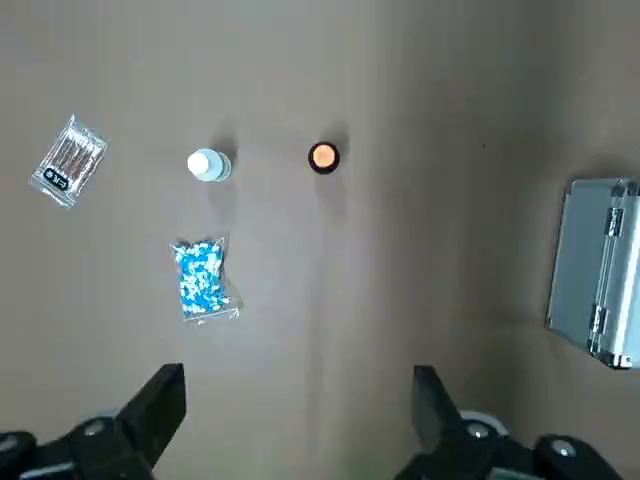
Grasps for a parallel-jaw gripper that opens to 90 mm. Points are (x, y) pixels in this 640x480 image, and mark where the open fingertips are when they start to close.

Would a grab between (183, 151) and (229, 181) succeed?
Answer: Yes

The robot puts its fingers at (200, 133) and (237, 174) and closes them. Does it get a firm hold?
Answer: No

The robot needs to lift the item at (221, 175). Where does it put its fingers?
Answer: [[191, 183], [224, 147]]

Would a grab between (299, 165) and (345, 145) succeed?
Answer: Yes

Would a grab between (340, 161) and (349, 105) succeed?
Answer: No

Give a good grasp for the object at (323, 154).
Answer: [[301, 158], [343, 157]]

